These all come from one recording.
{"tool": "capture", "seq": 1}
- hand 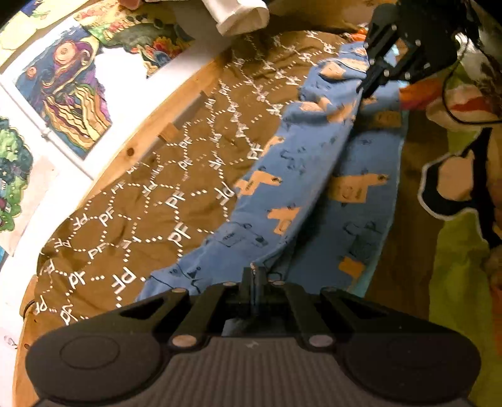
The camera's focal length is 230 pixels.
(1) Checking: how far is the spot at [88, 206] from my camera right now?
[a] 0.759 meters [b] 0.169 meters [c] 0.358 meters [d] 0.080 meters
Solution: c
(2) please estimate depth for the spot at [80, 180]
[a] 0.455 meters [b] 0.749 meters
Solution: a
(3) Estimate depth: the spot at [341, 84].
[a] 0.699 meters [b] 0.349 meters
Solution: b
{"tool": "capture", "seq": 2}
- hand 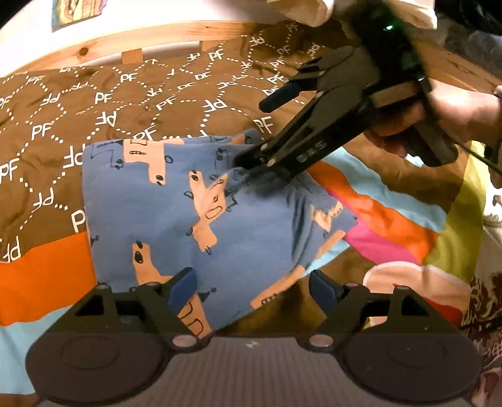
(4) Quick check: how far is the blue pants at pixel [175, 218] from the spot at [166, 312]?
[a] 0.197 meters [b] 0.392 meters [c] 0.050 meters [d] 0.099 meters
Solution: d
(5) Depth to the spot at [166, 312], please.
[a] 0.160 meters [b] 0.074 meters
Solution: b
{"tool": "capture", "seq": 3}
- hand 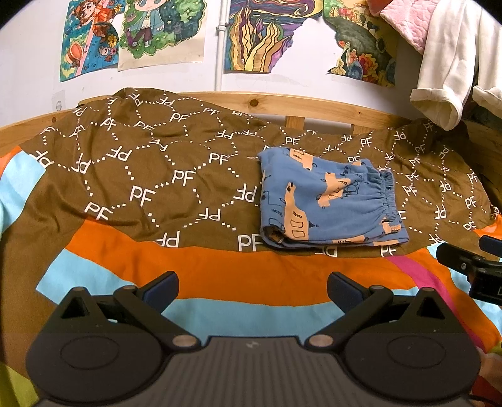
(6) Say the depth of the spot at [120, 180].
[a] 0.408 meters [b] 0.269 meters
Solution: b
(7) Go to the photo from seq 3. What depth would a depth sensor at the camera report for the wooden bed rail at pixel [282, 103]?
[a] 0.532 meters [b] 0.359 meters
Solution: a
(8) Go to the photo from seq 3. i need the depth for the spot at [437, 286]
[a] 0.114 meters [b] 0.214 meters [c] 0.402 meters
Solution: b
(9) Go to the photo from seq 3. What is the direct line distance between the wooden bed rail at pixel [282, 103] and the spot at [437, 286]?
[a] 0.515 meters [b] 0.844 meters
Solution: a
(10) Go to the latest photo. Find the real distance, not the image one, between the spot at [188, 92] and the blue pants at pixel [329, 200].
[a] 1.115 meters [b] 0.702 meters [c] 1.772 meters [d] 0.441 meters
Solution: d
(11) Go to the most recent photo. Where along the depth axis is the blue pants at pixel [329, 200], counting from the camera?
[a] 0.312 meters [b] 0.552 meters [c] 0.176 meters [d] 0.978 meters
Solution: a
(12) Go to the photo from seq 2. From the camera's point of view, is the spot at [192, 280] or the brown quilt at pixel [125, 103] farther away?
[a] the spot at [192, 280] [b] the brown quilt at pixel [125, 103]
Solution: b
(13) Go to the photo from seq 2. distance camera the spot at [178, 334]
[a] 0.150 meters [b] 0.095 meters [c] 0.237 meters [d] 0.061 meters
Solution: d
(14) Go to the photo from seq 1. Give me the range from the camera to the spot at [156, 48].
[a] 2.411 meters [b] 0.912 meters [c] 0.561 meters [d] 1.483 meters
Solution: c
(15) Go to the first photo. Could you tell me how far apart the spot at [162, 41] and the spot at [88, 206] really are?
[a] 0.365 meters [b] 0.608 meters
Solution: b
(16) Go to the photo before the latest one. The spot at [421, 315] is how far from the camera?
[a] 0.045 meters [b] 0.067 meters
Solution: b
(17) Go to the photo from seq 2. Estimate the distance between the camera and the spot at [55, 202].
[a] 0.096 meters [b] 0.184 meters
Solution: b
